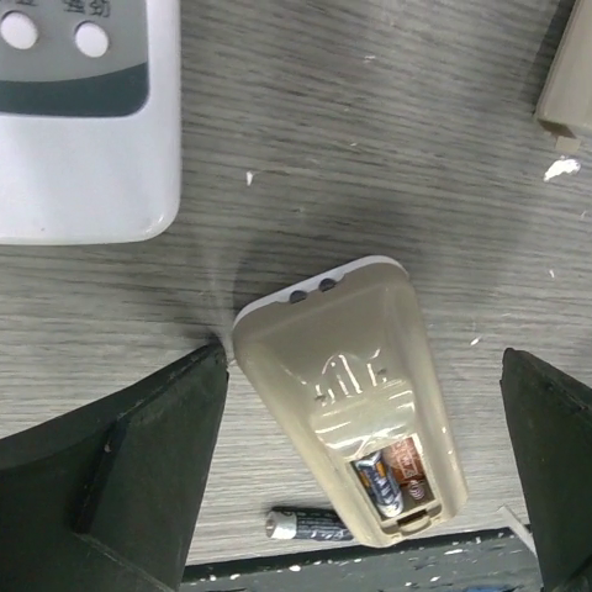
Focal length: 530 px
**If this photo were converted to a disparity image with closer points shown lighter, which would be lighter, the remote control or the loose battery at column 307, row 526?**
the remote control

**Is it correct to say that the loose battery at column 307, row 526 sits nearer to the camera than the remote control?**
no

